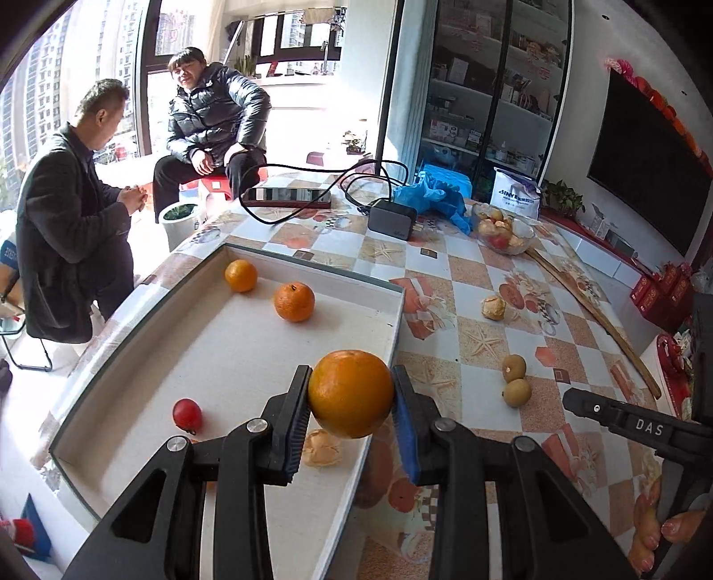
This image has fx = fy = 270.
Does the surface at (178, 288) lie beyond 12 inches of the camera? No.
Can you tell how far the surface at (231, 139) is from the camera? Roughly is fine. 42 inches.
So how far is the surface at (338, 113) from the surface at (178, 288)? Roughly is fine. 60 inches.
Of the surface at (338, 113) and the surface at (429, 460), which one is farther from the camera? The surface at (338, 113).
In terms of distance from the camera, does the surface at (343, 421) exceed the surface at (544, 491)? Yes.
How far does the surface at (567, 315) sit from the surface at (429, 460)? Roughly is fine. 16 inches.
